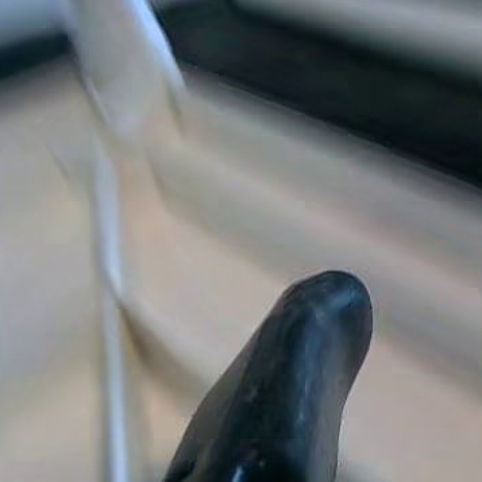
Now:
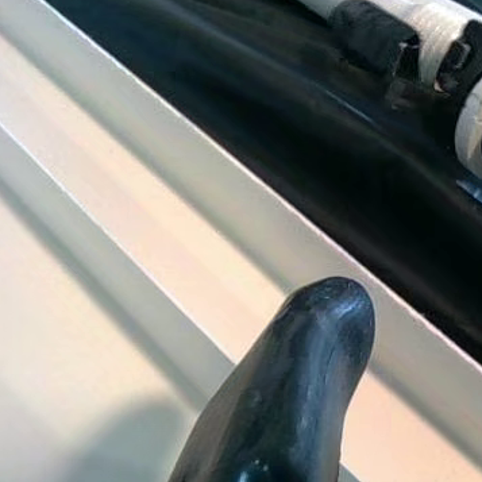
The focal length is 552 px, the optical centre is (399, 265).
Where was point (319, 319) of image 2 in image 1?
on the gripper
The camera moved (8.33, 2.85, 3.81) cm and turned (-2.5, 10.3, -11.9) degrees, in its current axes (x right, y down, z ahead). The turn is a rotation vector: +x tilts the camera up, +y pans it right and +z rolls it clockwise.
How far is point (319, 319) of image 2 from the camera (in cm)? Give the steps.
Match in image 1: it moves with the camera, so can't triangulate
Estimated depth ≈ 8.1 cm
